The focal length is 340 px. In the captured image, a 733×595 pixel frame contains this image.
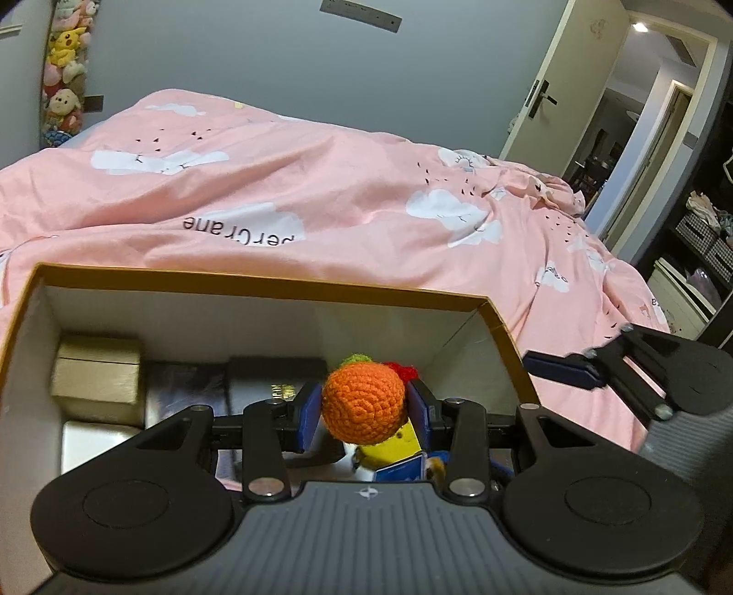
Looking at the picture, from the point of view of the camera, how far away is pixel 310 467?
0.207 metres

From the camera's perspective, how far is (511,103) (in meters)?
1.622

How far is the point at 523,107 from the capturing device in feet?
5.123

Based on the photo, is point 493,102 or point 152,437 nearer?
point 152,437

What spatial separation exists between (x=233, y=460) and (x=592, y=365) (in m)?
0.210

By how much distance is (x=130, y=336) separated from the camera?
0.174 m

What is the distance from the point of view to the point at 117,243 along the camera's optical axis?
254 mm

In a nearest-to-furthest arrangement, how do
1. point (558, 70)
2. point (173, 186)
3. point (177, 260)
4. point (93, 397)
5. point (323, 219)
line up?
point (93, 397), point (177, 260), point (173, 186), point (323, 219), point (558, 70)

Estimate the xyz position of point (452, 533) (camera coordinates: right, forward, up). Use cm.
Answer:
(1.5, 4.8, -3.9)

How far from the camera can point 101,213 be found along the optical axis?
282 millimetres

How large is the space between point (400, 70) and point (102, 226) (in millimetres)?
1754

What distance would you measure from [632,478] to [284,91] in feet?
6.161

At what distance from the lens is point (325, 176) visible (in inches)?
17.51

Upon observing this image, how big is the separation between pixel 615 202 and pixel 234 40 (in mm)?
3373

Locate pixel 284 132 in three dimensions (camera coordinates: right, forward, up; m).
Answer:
(-0.133, 0.489, 0.281)

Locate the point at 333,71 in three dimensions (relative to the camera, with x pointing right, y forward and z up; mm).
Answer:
(-173, 1451, 1208)

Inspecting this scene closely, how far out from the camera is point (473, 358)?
0.817 ft

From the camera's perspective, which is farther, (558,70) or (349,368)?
(558,70)

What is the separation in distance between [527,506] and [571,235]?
0.971 m

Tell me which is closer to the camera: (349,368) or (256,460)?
(256,460)

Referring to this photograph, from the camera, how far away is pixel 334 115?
1.613m

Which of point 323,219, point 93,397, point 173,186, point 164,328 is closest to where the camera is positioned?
point 93,397

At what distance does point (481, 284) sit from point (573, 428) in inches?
15.76
